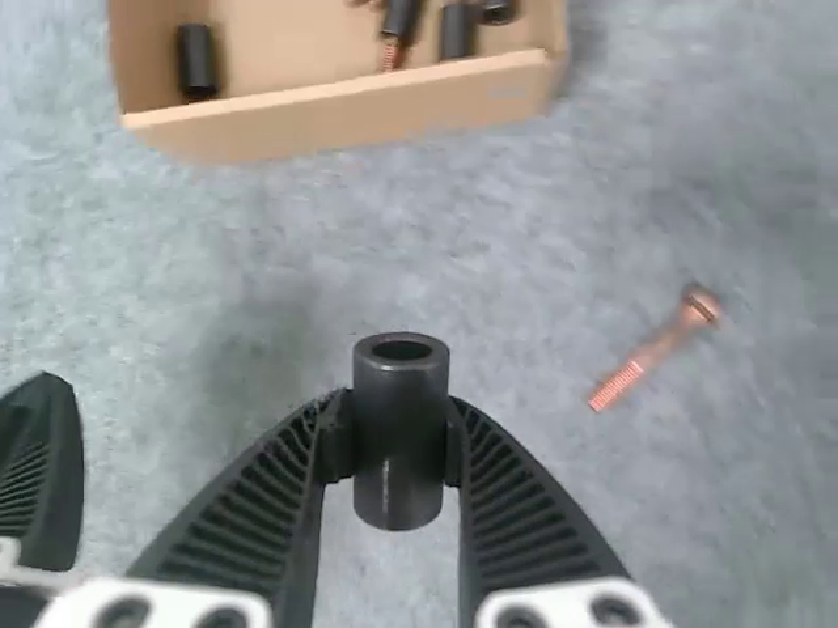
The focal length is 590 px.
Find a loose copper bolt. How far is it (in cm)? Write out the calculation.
Position in the image: (652, 353)
Opposite edges: (604, 410), (713, 293)
Size in pixels = √((713 − 604)² + (410 − 293)²) = 160 px
True size ≈ 7.4 cm
Distance = focal length × true size ÷ size in pixels = 590 × 7.4 ÷ 160 = 27.3 cm
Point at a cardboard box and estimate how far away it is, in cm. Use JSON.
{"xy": [326, 104], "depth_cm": 25.0}
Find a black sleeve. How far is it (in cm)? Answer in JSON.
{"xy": [400, 378], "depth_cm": 11.4}
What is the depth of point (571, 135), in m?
0.294
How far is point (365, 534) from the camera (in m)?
0.303
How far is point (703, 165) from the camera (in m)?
0.284
